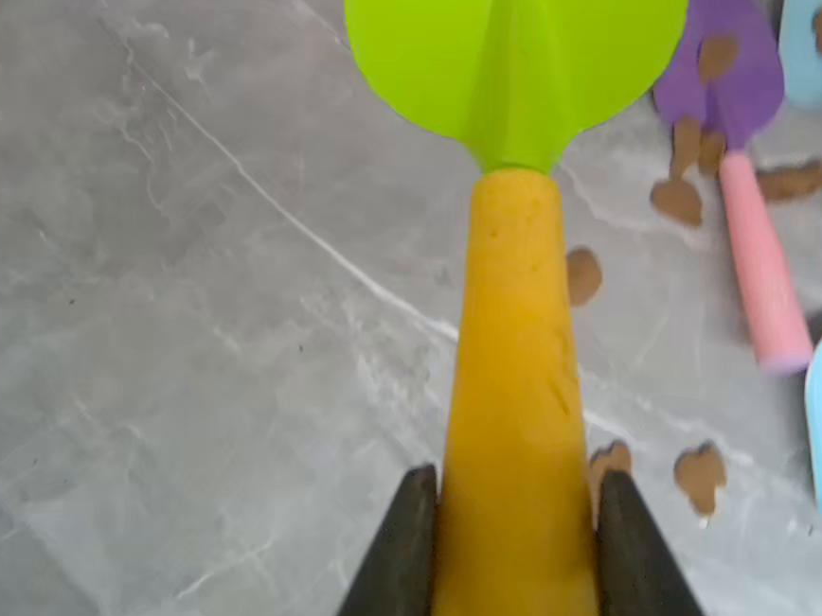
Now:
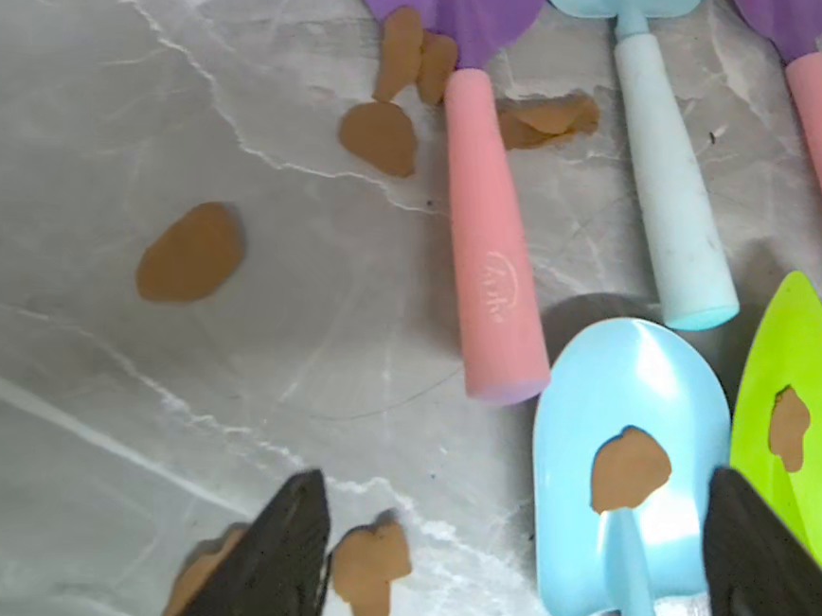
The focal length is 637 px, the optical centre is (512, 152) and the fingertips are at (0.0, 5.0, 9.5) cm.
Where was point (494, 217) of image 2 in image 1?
[762, 251]
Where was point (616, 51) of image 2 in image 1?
out of view
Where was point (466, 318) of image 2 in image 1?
[750, 318]
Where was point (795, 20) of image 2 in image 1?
out of view
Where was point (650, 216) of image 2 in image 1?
out of view
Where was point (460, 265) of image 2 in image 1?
[742, 284]
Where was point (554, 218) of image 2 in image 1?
[806, 250]
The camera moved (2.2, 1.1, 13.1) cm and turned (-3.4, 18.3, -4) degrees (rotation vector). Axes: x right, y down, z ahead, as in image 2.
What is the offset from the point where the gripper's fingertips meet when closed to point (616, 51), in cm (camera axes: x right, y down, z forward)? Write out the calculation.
In image 1: out of view, so can't triangulate
Estimated depth: about 24.7 cm
Right of the camera: about 4.0 cm
Down from the camera: about -3.7 cm
Offset = (right, down, depth) - fingertips = (4.0, -3.7, 24.7) - (0.0, 5.0, 9.5) = (4.0, -8.7, 15.2) cm
Between the fingers? no
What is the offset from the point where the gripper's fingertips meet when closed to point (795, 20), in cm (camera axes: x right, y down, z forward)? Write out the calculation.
In image 1: out of view, so can't triangulate
Estimated depth: about 27.7 cm
Right of the camera: about 12.3 cm
Down from the camera: about -5.4 cm
Offset = (right, down, depth) - fingertips = (12.3, -5.4, 27.7) - (0.0, 5.0, 9.5) = (12.3, -10.4, 18.2) cm
Between the fingers? no
